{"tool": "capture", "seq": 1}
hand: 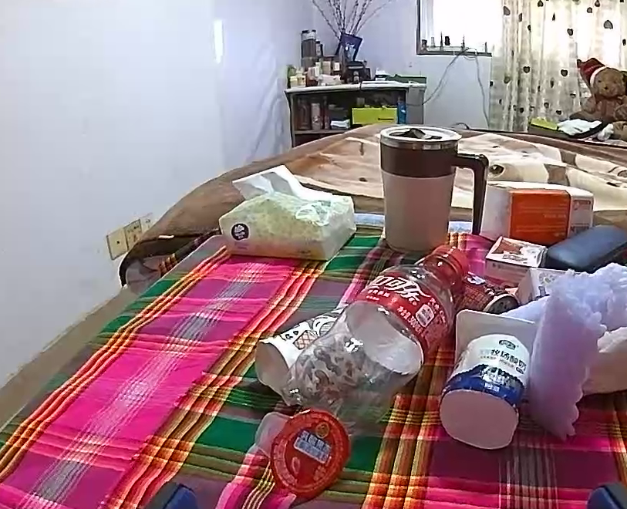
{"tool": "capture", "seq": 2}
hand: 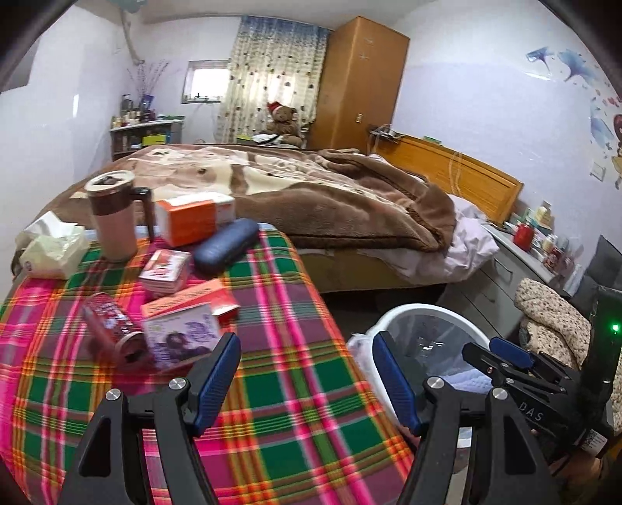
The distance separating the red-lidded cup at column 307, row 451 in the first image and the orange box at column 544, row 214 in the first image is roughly 41 cm.
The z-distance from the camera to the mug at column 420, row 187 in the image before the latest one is 49 cm.
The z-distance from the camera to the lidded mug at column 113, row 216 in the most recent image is 25 cm.
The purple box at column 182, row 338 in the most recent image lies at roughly 19 cm from the camera.
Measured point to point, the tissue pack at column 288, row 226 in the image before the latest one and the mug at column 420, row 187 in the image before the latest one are 15 cm apart.
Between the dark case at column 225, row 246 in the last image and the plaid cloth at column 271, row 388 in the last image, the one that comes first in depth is the plaid cloth.
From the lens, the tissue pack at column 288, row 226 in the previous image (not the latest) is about 52 cm away.
